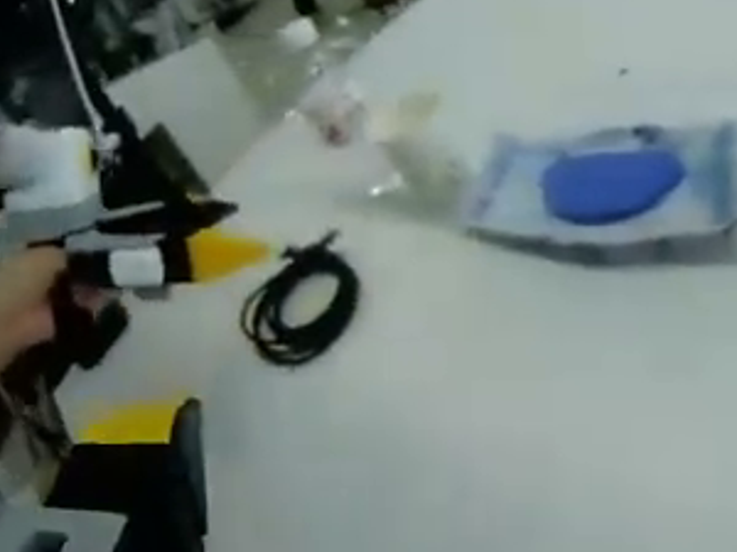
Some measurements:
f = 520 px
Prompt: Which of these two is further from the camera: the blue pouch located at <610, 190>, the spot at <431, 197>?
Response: The spot at <431, 197>.

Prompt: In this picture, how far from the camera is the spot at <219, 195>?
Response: 27.9 inches.

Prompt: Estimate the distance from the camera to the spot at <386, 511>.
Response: 11.0 inches.

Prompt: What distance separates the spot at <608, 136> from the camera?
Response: 14.6 inches.

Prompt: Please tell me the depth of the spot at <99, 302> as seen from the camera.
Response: 13.3 inches.

